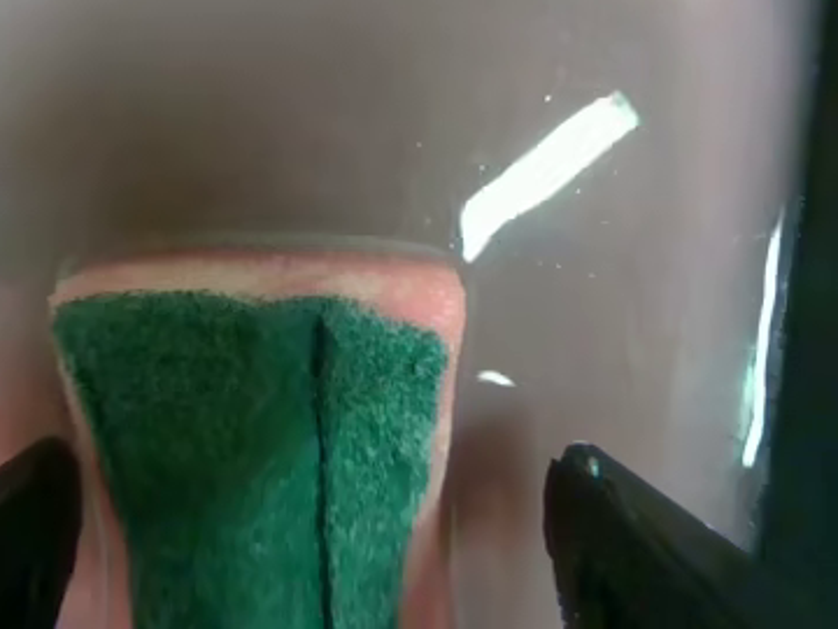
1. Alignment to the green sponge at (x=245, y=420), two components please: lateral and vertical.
Left 6 mm / up 20 mm.
